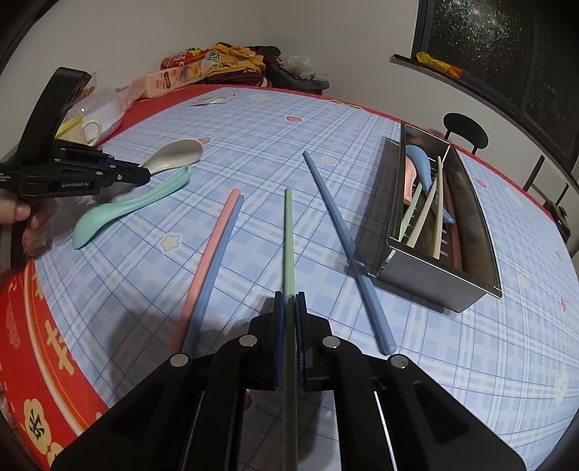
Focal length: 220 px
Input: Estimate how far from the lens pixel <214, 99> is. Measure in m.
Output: 0.40 metres
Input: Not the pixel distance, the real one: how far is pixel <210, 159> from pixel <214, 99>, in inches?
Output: 11 inches
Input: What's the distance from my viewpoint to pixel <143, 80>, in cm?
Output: 46 centimetres
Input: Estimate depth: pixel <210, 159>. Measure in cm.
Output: 24 centimetres
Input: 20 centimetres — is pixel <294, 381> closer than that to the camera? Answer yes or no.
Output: Yes
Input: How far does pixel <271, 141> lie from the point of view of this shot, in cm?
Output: 27 centimetres
